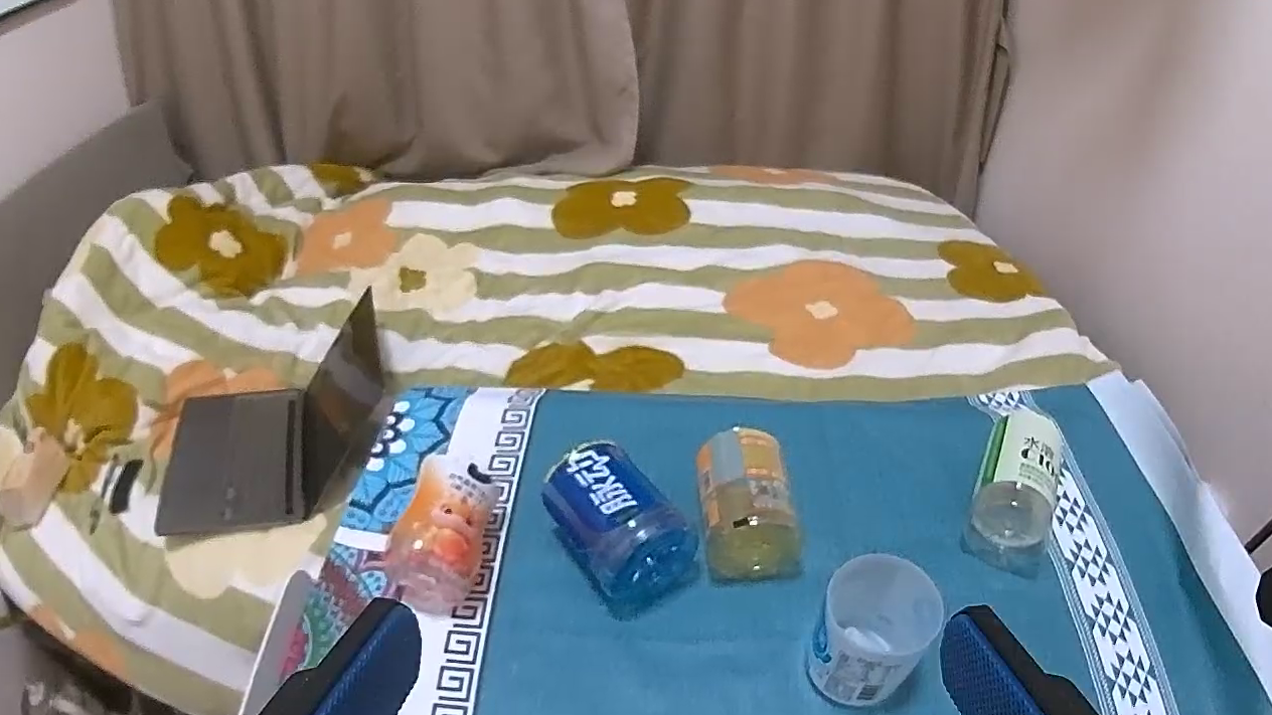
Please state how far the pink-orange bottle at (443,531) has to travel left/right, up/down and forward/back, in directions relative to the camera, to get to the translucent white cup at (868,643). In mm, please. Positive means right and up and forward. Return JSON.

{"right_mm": 229, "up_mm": -43, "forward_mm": -62}

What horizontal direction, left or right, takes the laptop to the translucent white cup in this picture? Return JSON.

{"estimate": "right"}

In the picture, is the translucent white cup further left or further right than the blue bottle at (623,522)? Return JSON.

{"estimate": "right"}

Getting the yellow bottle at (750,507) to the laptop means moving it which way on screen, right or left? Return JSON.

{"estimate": "left"}

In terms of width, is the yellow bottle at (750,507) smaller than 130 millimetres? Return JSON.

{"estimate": true}

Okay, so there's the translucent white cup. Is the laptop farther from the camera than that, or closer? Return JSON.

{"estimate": "farther"}

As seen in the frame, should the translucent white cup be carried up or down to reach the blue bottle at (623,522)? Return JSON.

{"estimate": "up"}

